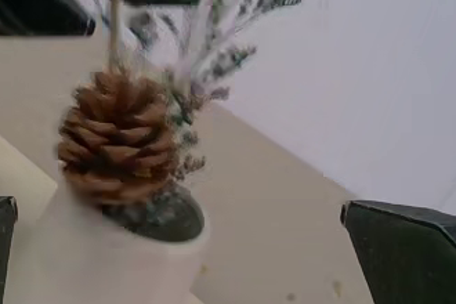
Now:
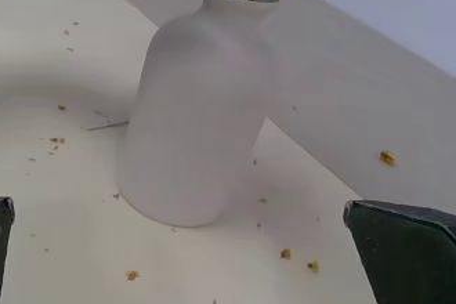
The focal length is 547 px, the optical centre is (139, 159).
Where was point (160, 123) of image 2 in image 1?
out of view
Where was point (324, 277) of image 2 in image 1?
hidden
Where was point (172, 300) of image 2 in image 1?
out of view
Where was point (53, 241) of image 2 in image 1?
out of view
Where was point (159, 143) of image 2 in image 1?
out of view
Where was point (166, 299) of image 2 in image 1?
out of view
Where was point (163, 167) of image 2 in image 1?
out of view
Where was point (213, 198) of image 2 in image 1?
out of view
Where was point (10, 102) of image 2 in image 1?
out of view
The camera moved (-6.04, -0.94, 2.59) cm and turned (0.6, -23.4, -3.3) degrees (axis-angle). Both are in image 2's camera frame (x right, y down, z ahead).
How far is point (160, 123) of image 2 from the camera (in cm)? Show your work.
Match in image 1: out of view, so can't triangulate
Depth by eye ≈ 30.2 cm
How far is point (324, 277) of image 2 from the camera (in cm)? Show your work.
Match in image 1: hidden, so can't triangulate
Depth by eye ≈ 34.1 cm
